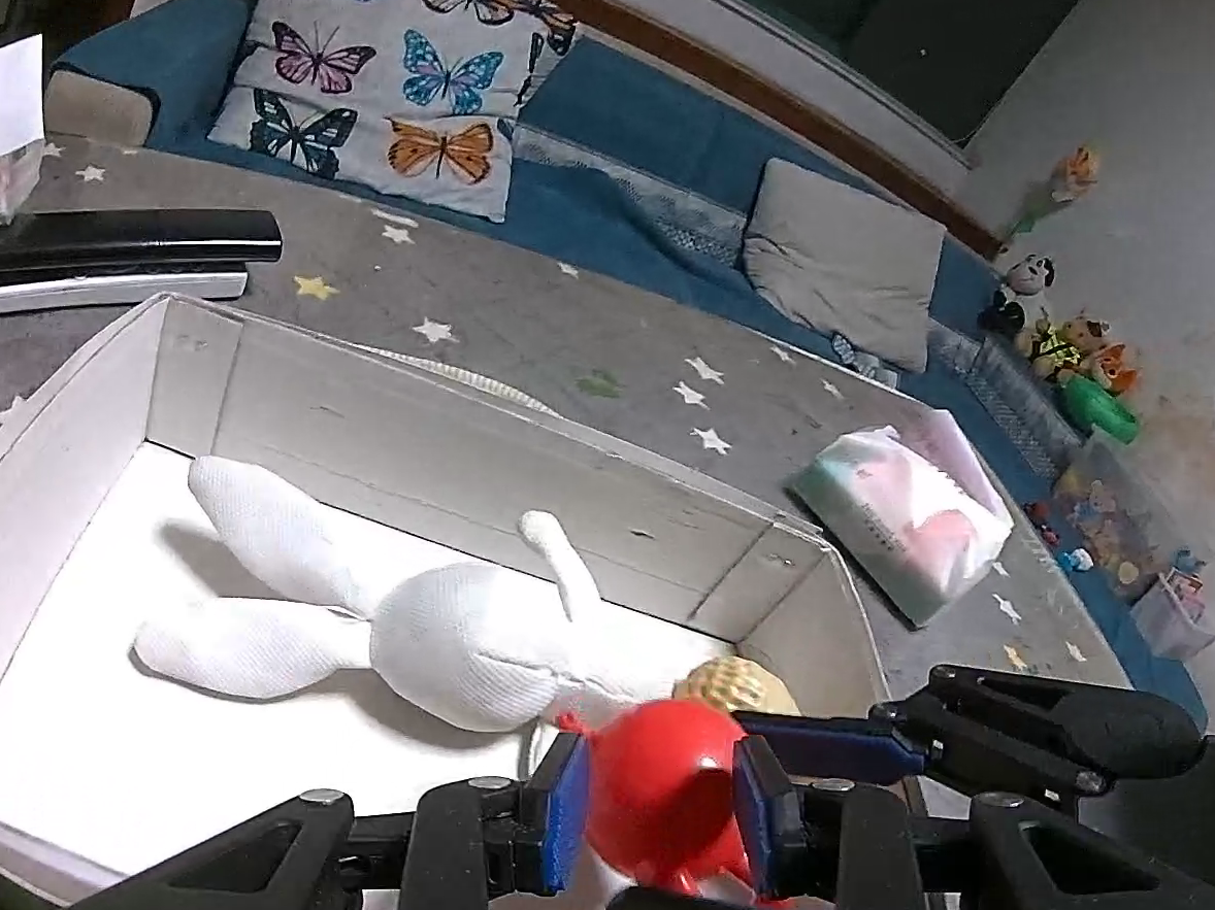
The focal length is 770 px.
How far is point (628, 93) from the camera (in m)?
1.620
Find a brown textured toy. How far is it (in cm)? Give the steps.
Position in the image: (729, 681)
Edges: (680, 681), (786, 686)
Size in pixels = √((786 - 680)² + (686 - 681)²) = 106 px
Physical size ≈ 3.7 cm
Depth = focal length × physical size / size in pixels = 770 × 3.7 / 106 = 26.9 cm
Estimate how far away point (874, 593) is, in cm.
46.4
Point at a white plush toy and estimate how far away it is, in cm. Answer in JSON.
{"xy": [489, 649], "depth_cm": 21.8}
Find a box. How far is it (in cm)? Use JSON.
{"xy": [36, 761], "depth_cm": 15.8}
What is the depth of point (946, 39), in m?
2.328
